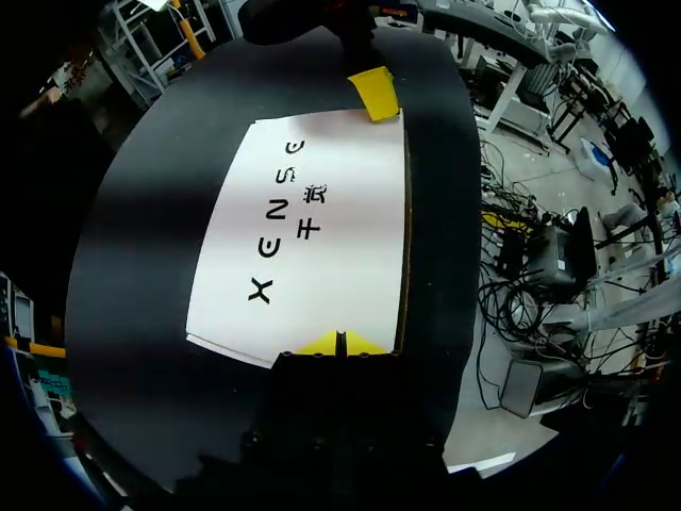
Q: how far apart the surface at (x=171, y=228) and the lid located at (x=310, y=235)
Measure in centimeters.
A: 18.7 centimeters
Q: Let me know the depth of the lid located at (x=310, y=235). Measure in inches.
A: 4.7 inches
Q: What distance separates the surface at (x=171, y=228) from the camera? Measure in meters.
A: 0.195 meters
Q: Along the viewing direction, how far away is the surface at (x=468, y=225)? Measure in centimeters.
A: 17.8 centimeters
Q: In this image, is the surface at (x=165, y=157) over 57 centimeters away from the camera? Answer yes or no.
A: no
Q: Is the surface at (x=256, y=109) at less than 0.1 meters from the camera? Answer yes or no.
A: no
